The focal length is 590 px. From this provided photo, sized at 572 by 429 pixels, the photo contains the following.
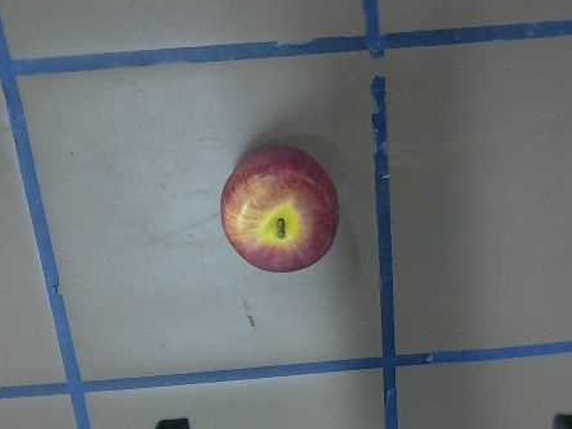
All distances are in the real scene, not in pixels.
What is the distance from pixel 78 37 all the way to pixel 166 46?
0.182ft

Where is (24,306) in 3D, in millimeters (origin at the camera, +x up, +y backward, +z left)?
(-67, -446, 190)

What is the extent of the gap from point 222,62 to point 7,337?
0.854 feet

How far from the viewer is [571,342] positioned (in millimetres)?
452

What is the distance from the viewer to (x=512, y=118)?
0.399m

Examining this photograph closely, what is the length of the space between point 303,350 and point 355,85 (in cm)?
20.3

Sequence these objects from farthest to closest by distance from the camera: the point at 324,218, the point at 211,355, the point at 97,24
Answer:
the point at 211,355, the point at 97,24, the point at 324,218

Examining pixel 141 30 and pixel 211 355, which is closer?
pixel 141 30

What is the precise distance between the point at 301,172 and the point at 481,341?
0.215 m

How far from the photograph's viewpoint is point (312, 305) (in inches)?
17.53

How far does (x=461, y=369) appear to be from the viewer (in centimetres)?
46.1

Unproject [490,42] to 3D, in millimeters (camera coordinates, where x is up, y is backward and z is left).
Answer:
(113, -384, -135)

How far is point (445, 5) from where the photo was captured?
378mm

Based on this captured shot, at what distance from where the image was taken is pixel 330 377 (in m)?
0.463

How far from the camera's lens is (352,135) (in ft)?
1.329

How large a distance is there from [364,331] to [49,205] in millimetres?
245

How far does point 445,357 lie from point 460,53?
0.230 metres

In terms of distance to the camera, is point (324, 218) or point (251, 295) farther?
point (251, 295)

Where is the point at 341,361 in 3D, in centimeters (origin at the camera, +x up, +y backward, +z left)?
(-11.4, -45.9, -4.3)

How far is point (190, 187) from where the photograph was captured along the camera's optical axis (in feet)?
1.370

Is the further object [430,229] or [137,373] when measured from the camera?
[137,373]

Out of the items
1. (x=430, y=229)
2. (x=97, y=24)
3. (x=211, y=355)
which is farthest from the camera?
(x=211, y=355)

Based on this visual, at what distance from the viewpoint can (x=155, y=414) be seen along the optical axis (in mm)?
475
